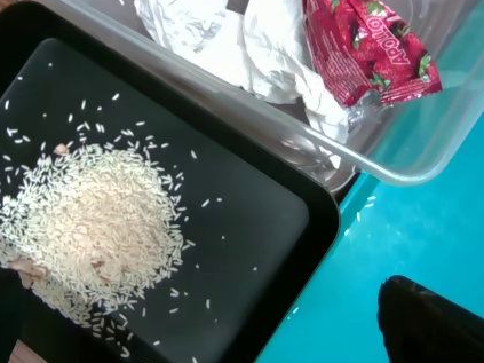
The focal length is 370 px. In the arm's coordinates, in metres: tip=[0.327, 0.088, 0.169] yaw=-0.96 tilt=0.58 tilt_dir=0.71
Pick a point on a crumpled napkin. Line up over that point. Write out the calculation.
Crumpled napkin: at (181, 21)
Going straight down, the gripper lands at: (218, 236)
Offset right in the image ≈ -0.021 m
Offset up in the image ≈ 0.128 m
Image right, in the arm's axes = (cos(yaw), sin(yaw)) = (cos(-0.96), sin(-0.96)) = (0.574, -0.819)
Image up, in the arm's axes = (-sin(yaw), cos(yaw)) = (0.819, 0.574)
Move = offset right × image right + offset up × image up = -0.021 × (0.574, -0.819) + 0.128 × (0.819, 0.574) = (0.093, 0.091) m
Goal = tip + move = (0.327, 0.088) + (0.093, 0.091) = (0.420, 0.179) m
Length of the move = √(0.093² + 0.091²) = 0.130 m
Lined up before the move (within 0.02 m)? 0.130 ≥ 0.02, so no
